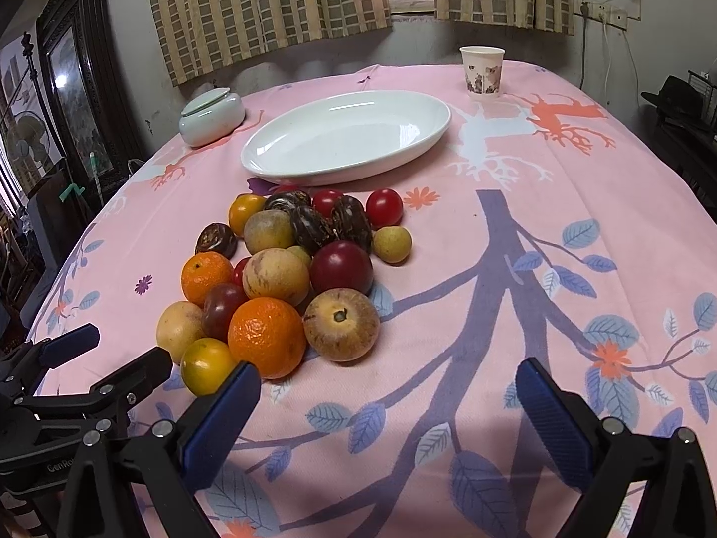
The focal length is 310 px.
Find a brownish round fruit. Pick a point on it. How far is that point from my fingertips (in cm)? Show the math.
Where the fingertips would meet: at (392, 359), depth ~ 12.9 cm
Brownish round fruit: at (342, 321), depth ~ 15.9 cm
Ahead = object depth - fingertip depth = 15.9 - 12.9 = 3.0 cm
Right of the fingertips ~ -2.6 cm
Down from the fingertips ~ -1.2 cm
Straight-line distance = sqrt(ahead**2 + right**2 + down**2) = sqrt(3.0**2 + (-2.6)**2 + (-1.2)**2) = 4.1 cm
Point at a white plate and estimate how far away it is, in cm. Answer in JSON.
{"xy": [361, 134], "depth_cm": 36.1}
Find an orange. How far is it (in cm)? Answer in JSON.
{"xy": [264, 332], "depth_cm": 14.8}
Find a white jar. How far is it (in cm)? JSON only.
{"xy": [215, 112], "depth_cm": 43.4}
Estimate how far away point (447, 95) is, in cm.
43.3
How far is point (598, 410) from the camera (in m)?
0.127
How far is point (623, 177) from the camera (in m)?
0.244
